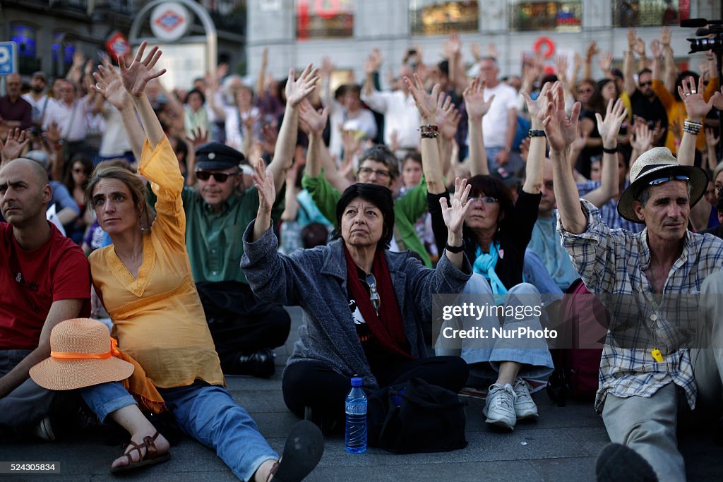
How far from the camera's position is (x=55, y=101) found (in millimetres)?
10789

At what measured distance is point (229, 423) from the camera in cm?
366

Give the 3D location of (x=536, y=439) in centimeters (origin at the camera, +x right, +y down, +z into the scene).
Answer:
(88, 100, 397)

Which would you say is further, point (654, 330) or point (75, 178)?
point (75, 178)

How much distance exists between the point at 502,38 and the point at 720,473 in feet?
68.8

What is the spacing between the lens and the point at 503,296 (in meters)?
4.62

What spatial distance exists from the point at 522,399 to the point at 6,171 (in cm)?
296

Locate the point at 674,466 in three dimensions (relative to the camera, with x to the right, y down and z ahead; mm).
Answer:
(1240, 895, 3123)

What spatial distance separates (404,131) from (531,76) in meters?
1.56

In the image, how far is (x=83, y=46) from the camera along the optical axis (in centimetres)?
1983

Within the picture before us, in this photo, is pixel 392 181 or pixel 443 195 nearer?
pixel 443 195

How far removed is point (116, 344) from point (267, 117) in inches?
296

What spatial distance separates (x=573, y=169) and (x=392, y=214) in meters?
3.52

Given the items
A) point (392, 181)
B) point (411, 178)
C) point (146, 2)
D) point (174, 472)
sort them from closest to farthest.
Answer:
point (174, 472), point (392, 181), point (411, 178), point (146, 2)

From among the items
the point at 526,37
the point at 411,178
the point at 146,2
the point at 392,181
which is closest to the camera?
the point at 392,181

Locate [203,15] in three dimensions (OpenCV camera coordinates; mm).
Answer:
(-3805, -5447, 19016)

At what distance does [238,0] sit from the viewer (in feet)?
127

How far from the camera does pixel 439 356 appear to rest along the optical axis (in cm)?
429

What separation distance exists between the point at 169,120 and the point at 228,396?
742cm

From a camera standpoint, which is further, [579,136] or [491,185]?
[579,136]

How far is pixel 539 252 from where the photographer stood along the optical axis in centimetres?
584

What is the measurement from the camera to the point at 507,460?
3.68 m

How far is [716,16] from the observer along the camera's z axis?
596 cm
